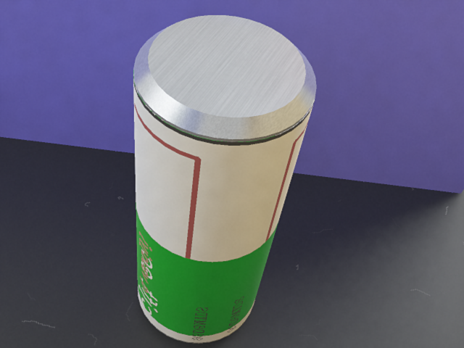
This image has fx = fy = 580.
(1) Along the viewing direction, how far away is the can at (212,167)?
[A] 31.1 cm
[B] 15.9 cm
[C] 8.2 cm
Solution: [B] 15.9 cm
(2) The can at (212,167) from point (270,228), distance?
[A] 4.9 cm
[B] 7.4 cm
Solution: [A] 4.9 cm
(3) Please give distance of point (293,271) from point (298,195).
[A] 8.2 cm
[B] 4.8 cm
Solution: [B] 4.8 cm
(4) How far back from the lens is point (133,289)?
[A] 26.4 cm
[B] 18.6 cm
[C] 13.2 cm
Solution: [A] 26.4 cm
